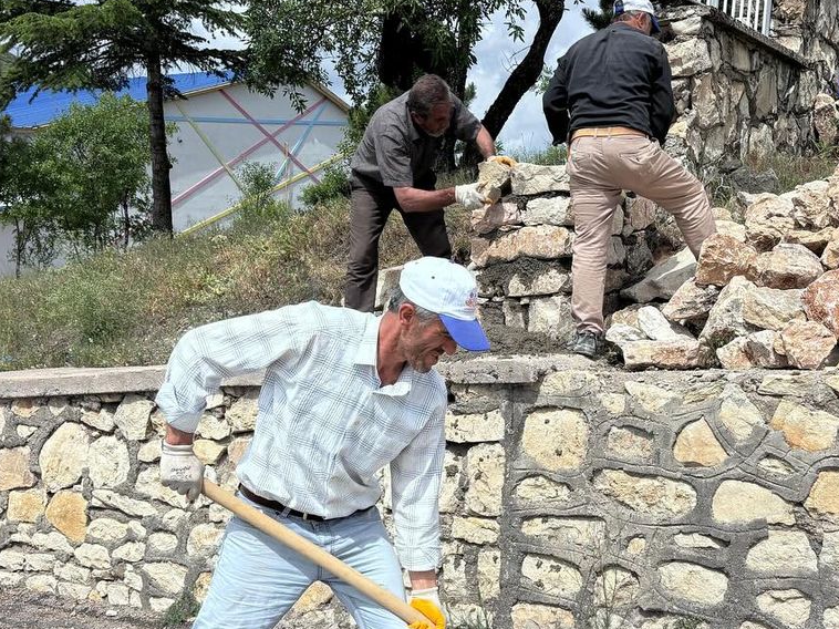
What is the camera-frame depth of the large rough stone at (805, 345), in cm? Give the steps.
Edge pixels: (780, 344), (837, 344)
Real size across the line of sight ≈ 22.8 cm
Apparent size = 837 - 780 = 57 px
Focal length ≈ 1000 px
Distance from the camera = focal length · real size / apparent size = 1000 · 22.8 / 57 = 400.0 cm
